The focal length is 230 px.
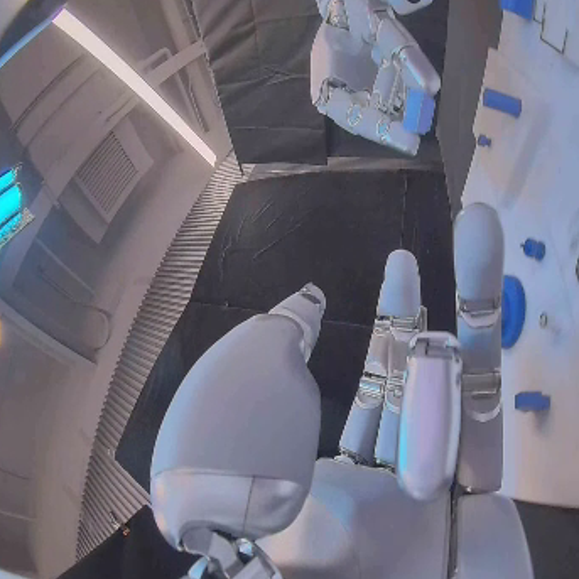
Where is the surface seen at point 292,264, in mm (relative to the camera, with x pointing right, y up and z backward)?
(14, 91, -1016)

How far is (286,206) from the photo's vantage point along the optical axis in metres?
1.207

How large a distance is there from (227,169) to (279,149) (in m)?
0.623

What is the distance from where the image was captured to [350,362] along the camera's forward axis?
73.7 cm

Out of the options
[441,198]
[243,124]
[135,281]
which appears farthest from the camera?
[135,281]

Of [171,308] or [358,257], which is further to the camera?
[171,308]

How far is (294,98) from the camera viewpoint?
1.028 metres

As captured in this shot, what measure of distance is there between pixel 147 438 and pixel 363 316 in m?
1.011

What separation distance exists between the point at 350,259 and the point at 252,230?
1.861 ft

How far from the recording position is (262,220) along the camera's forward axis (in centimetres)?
123.4

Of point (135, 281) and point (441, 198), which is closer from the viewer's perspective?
point (441, 198)

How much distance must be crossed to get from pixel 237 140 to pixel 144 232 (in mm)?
1173

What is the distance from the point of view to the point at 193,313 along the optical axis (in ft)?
3.762

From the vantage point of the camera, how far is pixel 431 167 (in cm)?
98.9

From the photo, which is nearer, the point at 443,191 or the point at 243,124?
the point at 443,191

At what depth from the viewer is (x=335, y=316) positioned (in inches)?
32.80

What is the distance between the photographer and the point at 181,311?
1.210 metres

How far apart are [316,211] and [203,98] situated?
2128 millimetres

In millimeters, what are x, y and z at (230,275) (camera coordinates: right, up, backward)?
(-297, 58, -1144)

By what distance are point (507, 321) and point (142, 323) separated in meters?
1.677

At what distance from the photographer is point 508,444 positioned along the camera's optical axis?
121 mm

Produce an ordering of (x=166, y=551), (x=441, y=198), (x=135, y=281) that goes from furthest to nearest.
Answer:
(x=135, y=281)
(x=441, y=198)
(x=166, y=551)

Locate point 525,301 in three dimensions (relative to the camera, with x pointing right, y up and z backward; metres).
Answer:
(0.207, 0.000, -0.132)
